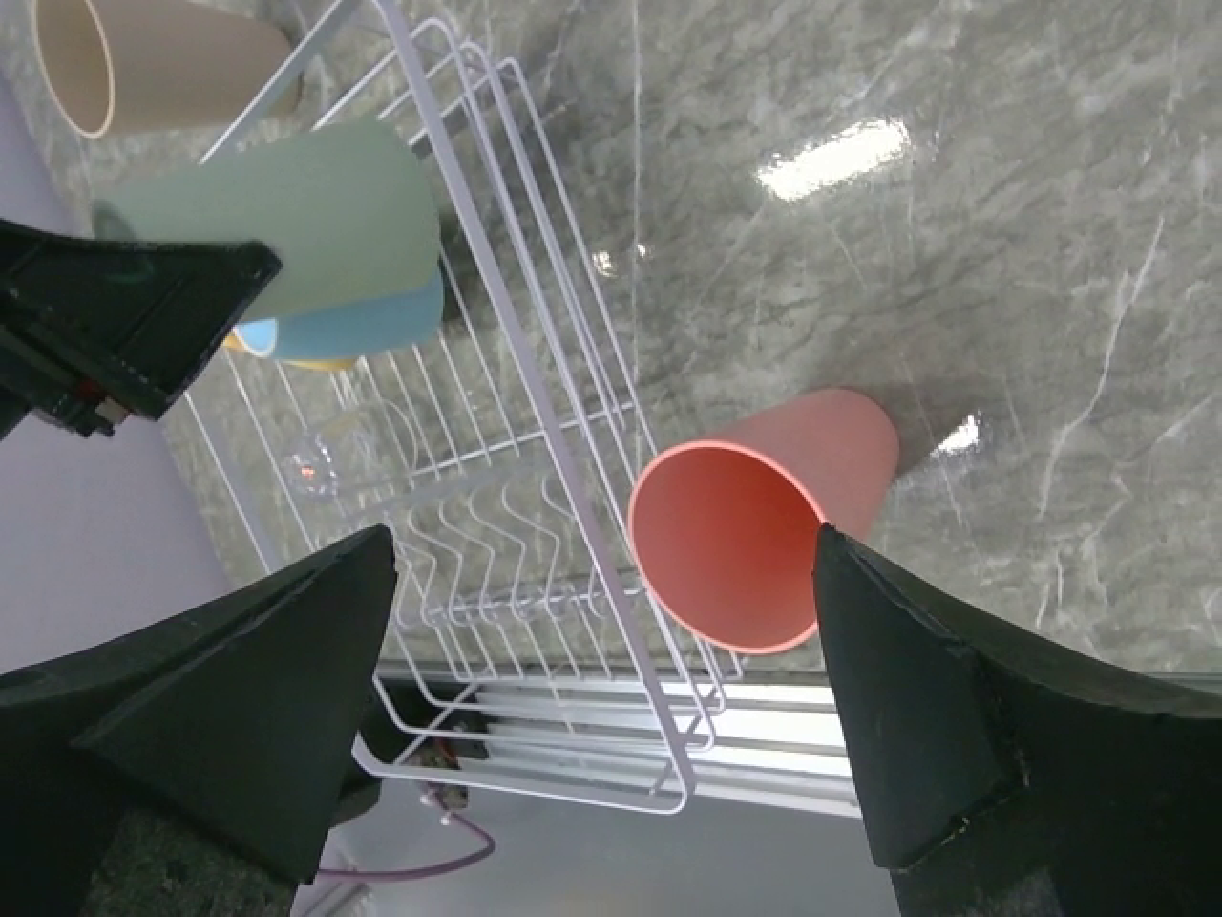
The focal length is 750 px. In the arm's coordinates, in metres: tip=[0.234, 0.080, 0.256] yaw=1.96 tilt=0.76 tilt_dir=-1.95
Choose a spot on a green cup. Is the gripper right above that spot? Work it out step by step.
Green cup: pixel (337, 199)
Where the gripper would land: (931, 329)
Gap right in the image ≈ -0.223 m
Gap up in the image ≈ 0.056 m
Image right, in the arm's axes = (cos(yaw), sin(yaw)) = (cos(1.96), sin(1.96)) = (-0.379, 0.925)
Image up, in the arm's axes = (-sin(yaw), cos(yaw)) = (-0.925, -0.379)
Move = gap right × image right + gap up × image up = -0.223 × (-0.379, 0.925) + 0.056 × (-0.925, -0.379) = (0.033, -0.227) m
Target = tip + move = (0.234, 0.080) + (0.033, -0.227) = (0.267, -0.147) m
Distance to move = √(0.033² + (-0.227)²) = 0.229 m
Lined up (within 0.02 m)? 0.229 ≥ 0.02, so no
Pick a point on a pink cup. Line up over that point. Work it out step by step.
Pink cup: pixel (728, 511)
Where the gripper would land: (931, 329)
Gap right in the image ≈ -0.058 m
Gap up in the image ≈ -0.075 m
Image right, in the arm's axes = (cos(yaw), sin(yaw)) = (cos(1.96), sin(1.96)) = (-0.379, 0.925)
Image up, in the arm's axes = (-sin(yaw), cos(yaw)) = (-0.925, -0.379)
Move = gap right × image right + gap up × image up = -0.058 × (-0.379, 0.925) + (-0.075) × (-0.925, -0.379) = (0.091, -0.025) m
Target = tip + move = (0.234, 0.080) + (0.091, -0.025) = (0.325, 0.055) m
Distance to move = √(0.091² + (-0.025)²) = 0.094 m
Lined up to begin with (within 0.02 m)? 0.094 ≥ 0.02, so no
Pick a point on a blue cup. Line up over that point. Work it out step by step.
Blue cup: pixel (371, 325)
Where the gripper would land: (931, 329)
Gap right in the image ≈ -0.289 m
Gap up in the image ≈ -0.018 m
Image right, in the arm's axes = (cos(yaw), sin(yaw)) = (cos(1.96), sin(1.96)) = (-0.379, 0.925)
Image up, in the arm's axes = (-sin(yaw), cos(yaw)) = (-0.925, -0.379)
Move = gap right × image right + gap up × image up = -0.289 × (-0.379, 0.925) + (-0.018) × (-0.925, -0.379) = (0.126, -0.261) m
Target = tip + move = (0.234, 0.080) + (0.126, -0.261) = (0.360, -0.181) m
Distance to move = √(0.126² + (-0.261)²) = 0.290 m
Lined up to begin with (within 0.02 m)? 0.290 ≥ 0.02, so no
